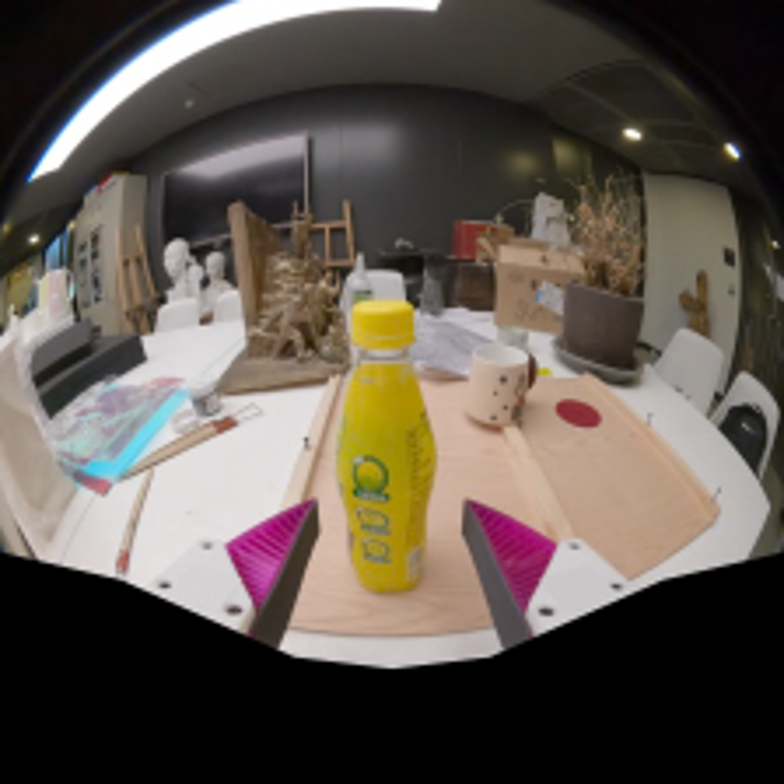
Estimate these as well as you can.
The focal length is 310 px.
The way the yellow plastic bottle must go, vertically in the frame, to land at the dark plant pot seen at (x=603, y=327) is up.
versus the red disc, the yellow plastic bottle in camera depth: closer
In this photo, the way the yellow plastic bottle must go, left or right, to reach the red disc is right.
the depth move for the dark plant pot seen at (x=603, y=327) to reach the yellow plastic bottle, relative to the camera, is closer
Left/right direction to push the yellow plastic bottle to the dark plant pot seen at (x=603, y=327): right.
